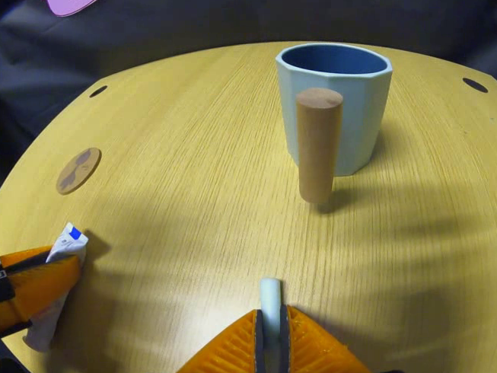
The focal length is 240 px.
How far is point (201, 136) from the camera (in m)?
0.25
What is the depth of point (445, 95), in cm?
24.6
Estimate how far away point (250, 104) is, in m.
0.27
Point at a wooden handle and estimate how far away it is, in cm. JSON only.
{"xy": [319, 101], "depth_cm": 9.9}
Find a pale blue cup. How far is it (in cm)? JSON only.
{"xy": [339, 67], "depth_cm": 15.9}
